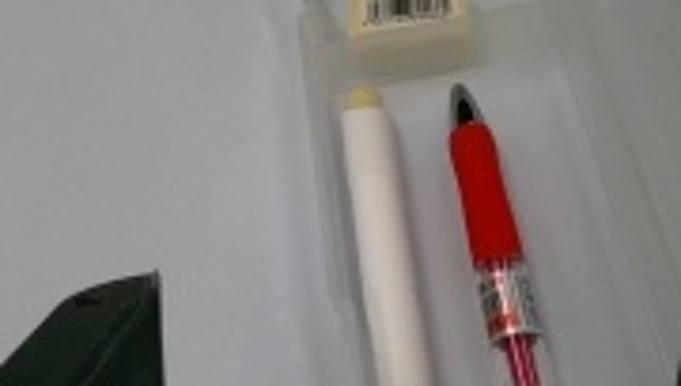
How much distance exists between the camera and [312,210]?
0.213 m

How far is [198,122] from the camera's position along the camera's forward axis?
9.27 inches

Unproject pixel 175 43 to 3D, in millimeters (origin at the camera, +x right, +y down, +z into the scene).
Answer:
(-50, -45, 254)

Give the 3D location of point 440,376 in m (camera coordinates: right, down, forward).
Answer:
(0.023, 0.042, 0.183)

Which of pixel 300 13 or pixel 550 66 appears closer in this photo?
pixel 550 66

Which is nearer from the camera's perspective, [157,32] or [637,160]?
[637,160]

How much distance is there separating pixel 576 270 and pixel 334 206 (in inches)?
2.45

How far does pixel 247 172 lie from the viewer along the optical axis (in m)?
0.223

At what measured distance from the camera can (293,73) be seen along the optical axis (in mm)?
240

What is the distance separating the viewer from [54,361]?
0.076m

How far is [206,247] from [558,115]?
98mm

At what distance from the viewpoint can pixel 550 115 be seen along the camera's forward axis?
8.56 inches

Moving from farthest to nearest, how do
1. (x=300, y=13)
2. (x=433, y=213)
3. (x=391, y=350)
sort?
1. (x=300, y=13)
2. (x=433, y=213)
3. (x=391, y=350)

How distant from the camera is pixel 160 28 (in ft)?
0.850

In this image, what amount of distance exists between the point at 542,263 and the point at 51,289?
125 millimetres

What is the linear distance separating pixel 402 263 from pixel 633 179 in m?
0.060

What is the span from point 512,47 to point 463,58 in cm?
1.4

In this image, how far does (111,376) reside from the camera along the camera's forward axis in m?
0.079

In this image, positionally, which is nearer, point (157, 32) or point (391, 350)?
point (391, 350)

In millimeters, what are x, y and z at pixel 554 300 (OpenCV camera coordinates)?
(49, 25, 188)

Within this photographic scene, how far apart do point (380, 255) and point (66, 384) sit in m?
0.130

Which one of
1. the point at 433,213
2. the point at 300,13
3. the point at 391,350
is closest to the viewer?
the point at 391,350

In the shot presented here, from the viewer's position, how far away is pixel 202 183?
224mm
